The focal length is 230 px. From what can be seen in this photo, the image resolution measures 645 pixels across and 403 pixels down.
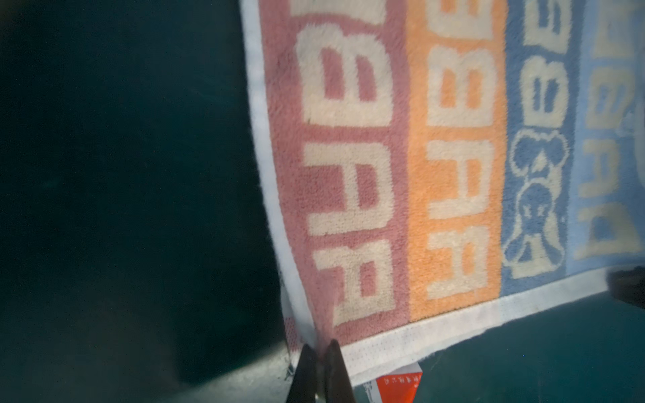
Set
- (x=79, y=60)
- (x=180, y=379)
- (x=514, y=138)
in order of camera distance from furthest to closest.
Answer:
(x=514, y=138)
(x=180, y=379)
(x=79, y=60)

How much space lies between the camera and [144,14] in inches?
3.06

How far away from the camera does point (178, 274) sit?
0.295ft

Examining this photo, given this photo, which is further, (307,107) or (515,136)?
(515,136)

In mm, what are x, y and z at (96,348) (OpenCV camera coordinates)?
(-84, 49, 84)

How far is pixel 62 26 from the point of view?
0.236 feet

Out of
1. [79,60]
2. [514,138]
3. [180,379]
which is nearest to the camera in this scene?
[79,60]

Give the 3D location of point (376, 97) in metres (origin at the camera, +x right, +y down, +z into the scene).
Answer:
(0.025, -0.045, 0.097)

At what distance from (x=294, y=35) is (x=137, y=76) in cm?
5.8

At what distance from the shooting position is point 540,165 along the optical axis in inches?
5.11

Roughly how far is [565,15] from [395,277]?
164mm

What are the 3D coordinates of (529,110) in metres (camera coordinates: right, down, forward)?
(0.114, -0.050, 0.123)

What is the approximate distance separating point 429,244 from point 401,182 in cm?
3.4

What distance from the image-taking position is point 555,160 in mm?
133

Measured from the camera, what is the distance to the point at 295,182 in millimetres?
94

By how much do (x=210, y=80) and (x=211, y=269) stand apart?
0.070m

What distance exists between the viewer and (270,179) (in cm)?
9.2

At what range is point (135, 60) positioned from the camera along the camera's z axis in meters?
0.078

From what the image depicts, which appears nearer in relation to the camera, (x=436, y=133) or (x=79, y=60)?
(x=79, y=60)

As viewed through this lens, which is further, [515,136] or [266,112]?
[515,136]

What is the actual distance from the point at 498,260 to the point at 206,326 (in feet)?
0.511

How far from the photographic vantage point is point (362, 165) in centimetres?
9.9

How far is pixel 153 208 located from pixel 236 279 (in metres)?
0.041
